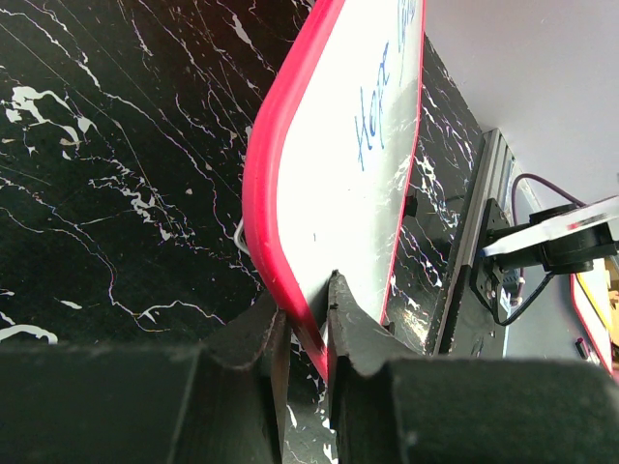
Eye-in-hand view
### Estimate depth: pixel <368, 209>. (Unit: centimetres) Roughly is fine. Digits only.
20

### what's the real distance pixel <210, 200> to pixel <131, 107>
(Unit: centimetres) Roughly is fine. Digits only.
8

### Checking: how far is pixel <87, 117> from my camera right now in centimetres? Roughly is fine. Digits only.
23

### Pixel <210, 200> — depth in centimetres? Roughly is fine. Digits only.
27

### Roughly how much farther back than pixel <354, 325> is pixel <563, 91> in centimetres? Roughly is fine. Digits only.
56

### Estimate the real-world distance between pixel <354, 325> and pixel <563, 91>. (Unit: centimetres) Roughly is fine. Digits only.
76

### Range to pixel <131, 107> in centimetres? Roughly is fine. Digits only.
25

